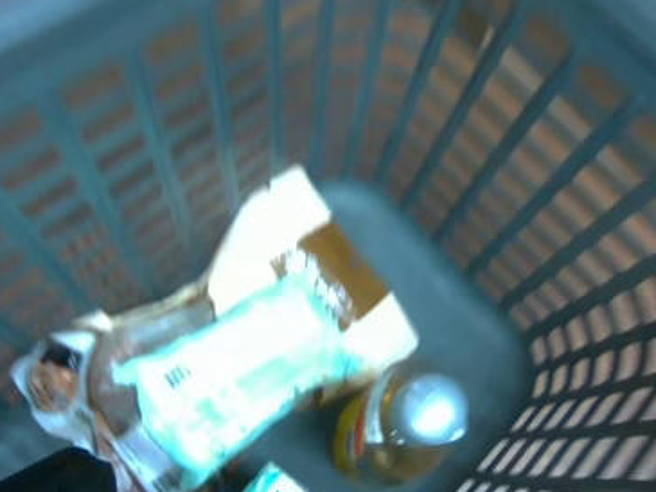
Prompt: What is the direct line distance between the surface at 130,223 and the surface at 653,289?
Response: Approximately 0.281 metres.

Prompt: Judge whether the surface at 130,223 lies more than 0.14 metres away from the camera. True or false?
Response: True

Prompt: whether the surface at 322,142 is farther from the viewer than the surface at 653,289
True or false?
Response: True

